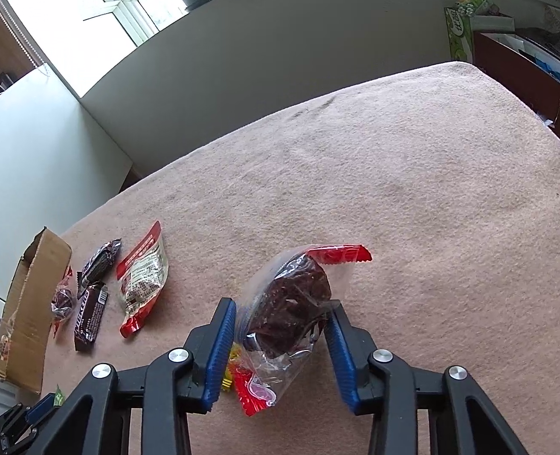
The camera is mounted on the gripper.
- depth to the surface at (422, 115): 7.6 in
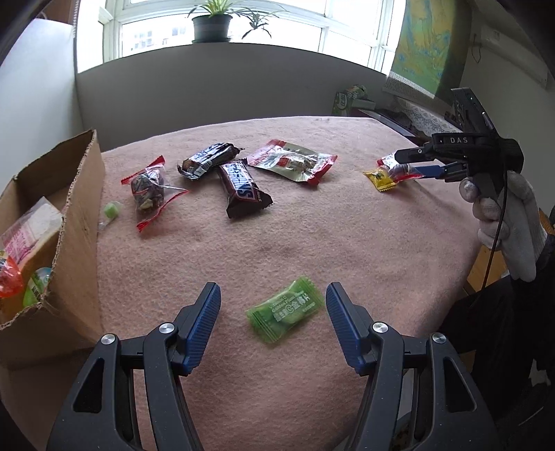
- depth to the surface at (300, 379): 3.8 in
